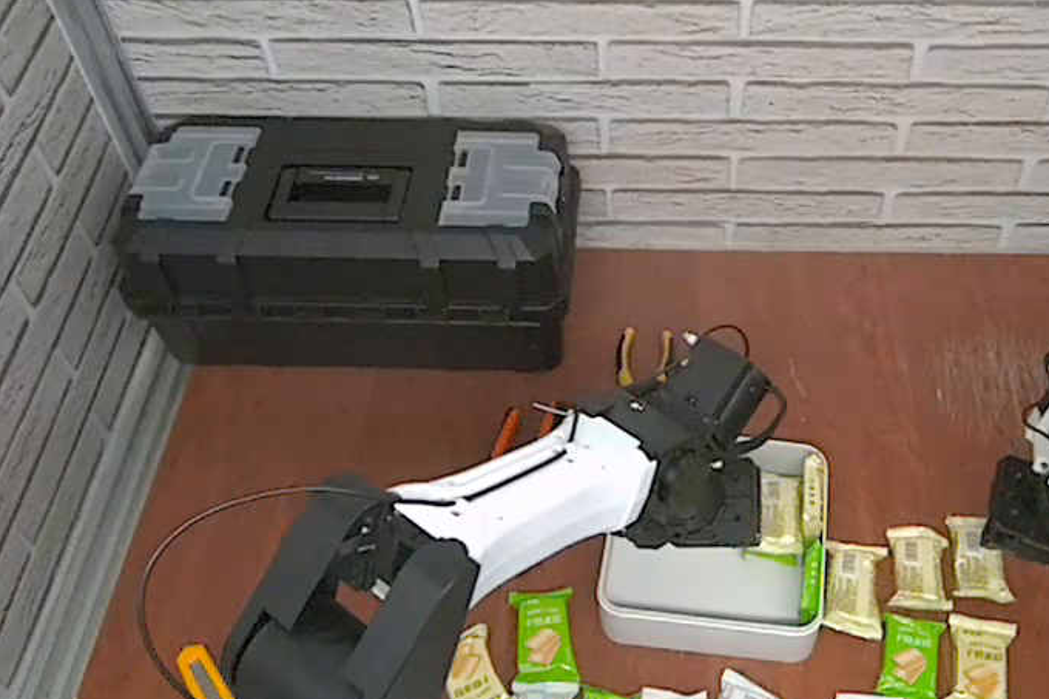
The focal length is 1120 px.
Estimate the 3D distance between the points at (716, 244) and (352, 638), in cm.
81.1
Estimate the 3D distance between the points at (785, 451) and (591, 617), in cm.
23.0
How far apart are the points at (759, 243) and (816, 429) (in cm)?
26.0
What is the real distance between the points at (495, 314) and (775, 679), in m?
0.409
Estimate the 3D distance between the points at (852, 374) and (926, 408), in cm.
8.3
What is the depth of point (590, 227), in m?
1.250
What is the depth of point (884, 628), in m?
0.946
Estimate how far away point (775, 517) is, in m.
0.984
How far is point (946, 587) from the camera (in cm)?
96.4
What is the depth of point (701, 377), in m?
0.777
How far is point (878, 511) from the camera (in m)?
1.031
